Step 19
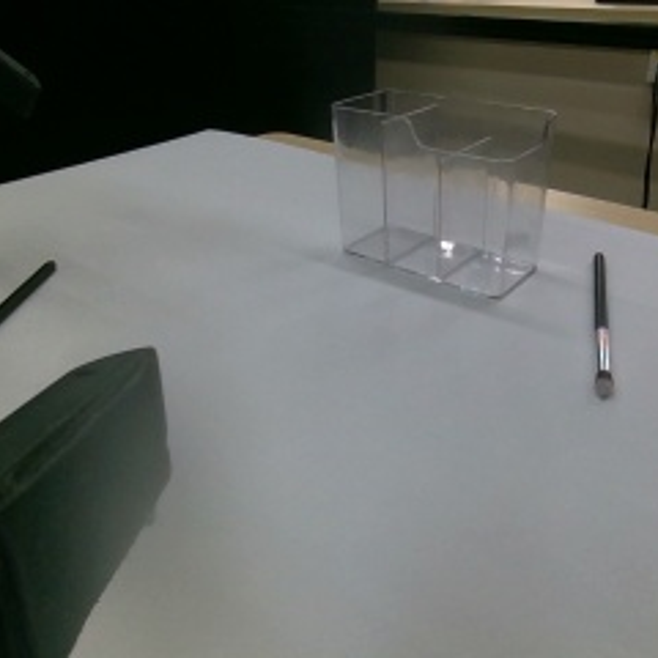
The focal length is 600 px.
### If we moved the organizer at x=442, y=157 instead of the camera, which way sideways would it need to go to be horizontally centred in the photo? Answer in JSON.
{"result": "left"}

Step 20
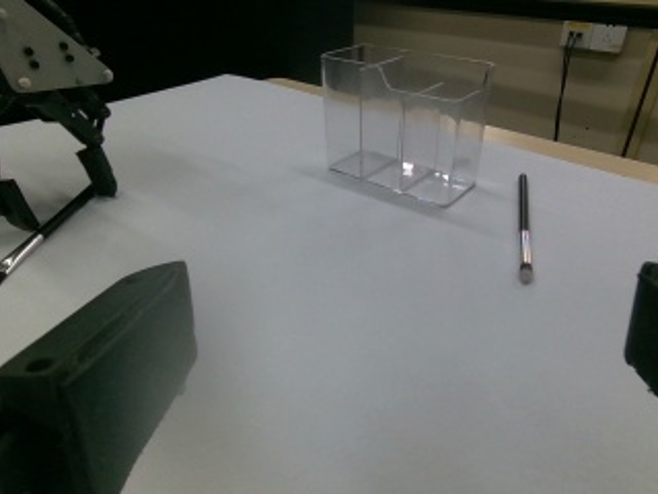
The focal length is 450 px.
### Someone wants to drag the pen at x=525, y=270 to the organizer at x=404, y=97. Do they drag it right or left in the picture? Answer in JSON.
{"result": "left"}

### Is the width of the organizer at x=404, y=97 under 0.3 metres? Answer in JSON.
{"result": true}

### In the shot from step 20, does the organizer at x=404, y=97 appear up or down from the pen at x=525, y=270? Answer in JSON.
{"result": "up"}

